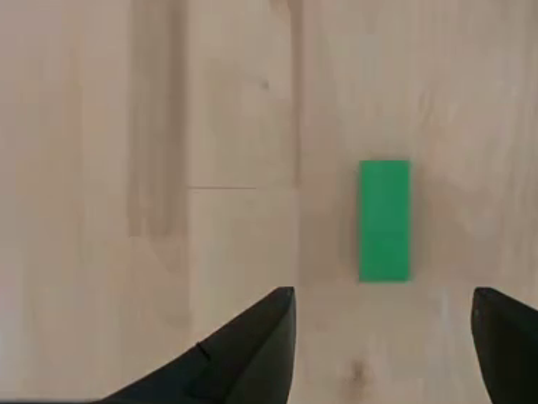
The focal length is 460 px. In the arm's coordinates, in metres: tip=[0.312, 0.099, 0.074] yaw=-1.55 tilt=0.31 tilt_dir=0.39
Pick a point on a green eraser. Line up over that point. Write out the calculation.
Green eraser: pixel (385, 195)
Going straight down, the gripper lands at: (386, 260)
Gap right in the image ≈ -0.001 m
Gap up in the image ≈ 0.027 m
Image right, in the arm's axes = (cos(yaw), sin(yaw)) = (cos(-1.55), sin(-1.55)) = (0.021, -1.000)
Image up, in the arm's axes = (-sin(yaw), cos(yaw)) = (1.000, 0.021)
Move = gap right × image right + gap up × image up = -0.001 × (0.021, -1.000) + 0.027 × (1.000, 0.021) = (0.027, 0.002) m
Target = tip + move = (0.312, 0.099) + (0.027, 0.002) = (0.339, 0.101) m
Length of the move = √(0.027² + 0.002²) = 0.027 m
Already lined up (within 0.02 m)? 0.027 ≥ 0.02, so no
